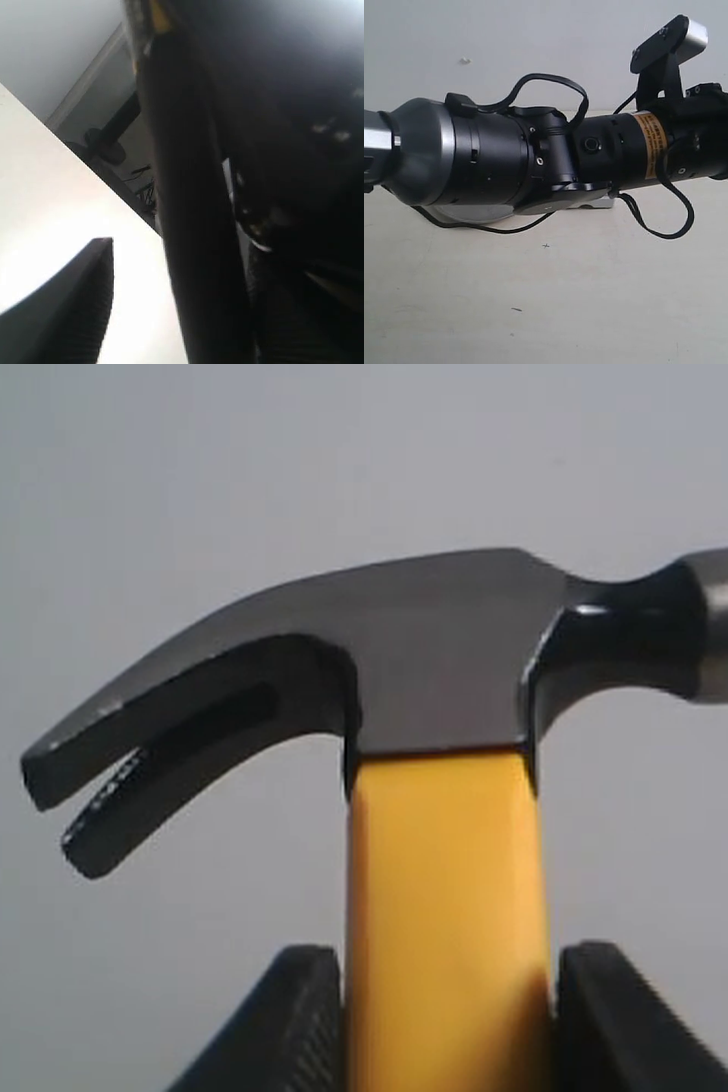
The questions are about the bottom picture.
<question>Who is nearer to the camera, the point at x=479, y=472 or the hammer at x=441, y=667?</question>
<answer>the hammer at x=441, y=667</answer>
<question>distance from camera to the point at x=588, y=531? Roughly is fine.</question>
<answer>~45 centimetres</answer>
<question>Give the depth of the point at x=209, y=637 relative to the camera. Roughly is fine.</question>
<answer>~15 centimetres</answer>
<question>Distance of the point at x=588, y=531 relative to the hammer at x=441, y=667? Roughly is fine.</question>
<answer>~34 centimetres</answer>
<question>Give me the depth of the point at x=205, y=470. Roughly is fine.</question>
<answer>~48 centimetres</answer>
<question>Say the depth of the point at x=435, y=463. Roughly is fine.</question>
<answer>~46 centimetres</answer>
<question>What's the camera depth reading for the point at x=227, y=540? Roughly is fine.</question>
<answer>~49 centimetres</answer>
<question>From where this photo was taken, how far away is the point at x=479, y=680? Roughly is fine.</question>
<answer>~13 centimetres</answer>
